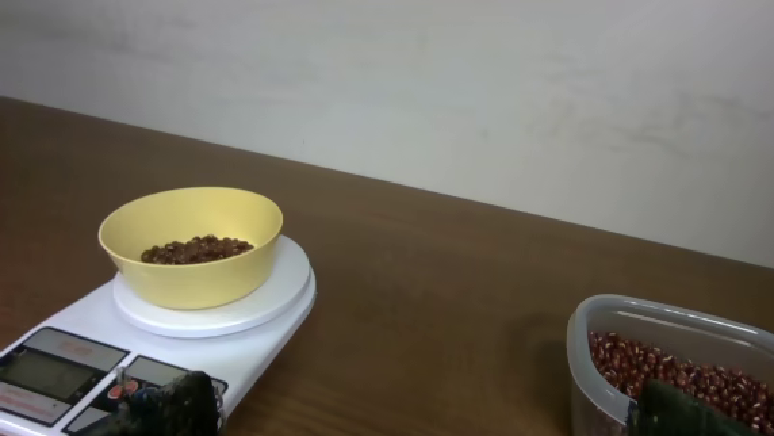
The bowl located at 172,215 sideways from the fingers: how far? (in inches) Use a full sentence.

The sideways correction needed to align the end effector with the bowl located at 172,215 is 8.3 in to the left.

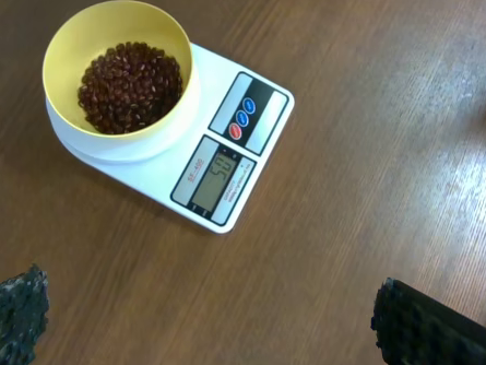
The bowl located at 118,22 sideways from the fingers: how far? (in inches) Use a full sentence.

The sideways correction needed to align the end effector with the bowl located at 118,22 is 3.4 in to the left.

